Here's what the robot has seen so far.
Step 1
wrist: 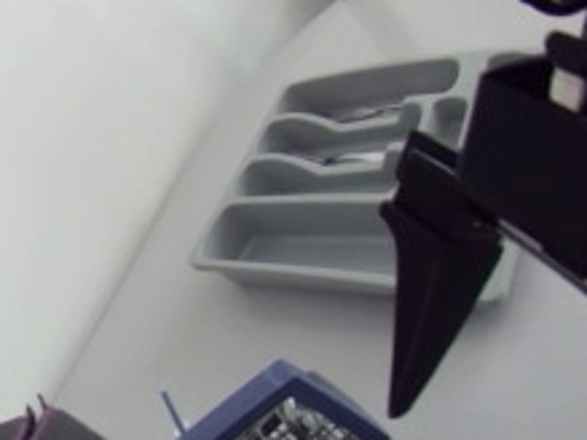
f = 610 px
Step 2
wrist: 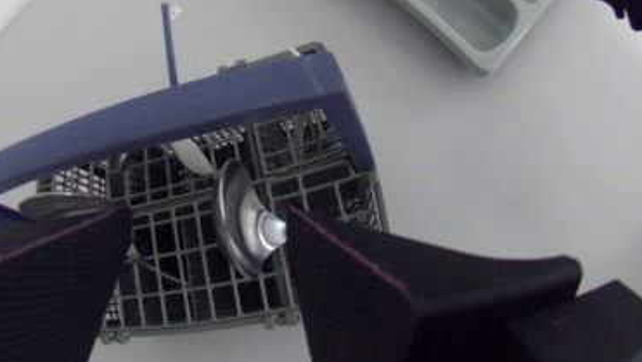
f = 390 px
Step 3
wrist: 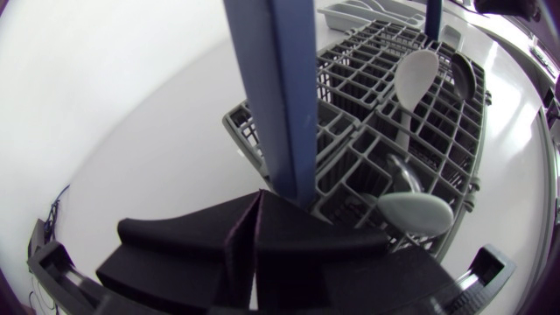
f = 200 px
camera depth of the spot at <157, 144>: 32.5 cm
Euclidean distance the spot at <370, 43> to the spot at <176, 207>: 30.2 cm
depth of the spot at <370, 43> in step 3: 16.1 cm
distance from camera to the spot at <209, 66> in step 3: 45.6 cm
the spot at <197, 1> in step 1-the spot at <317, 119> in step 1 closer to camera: the spot at <317, 119> in step 1
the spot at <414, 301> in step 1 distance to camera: 21.3 cm
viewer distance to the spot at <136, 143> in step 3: 34.9 cm
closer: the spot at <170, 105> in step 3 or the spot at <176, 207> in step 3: the spot at <176, 207> in step 3
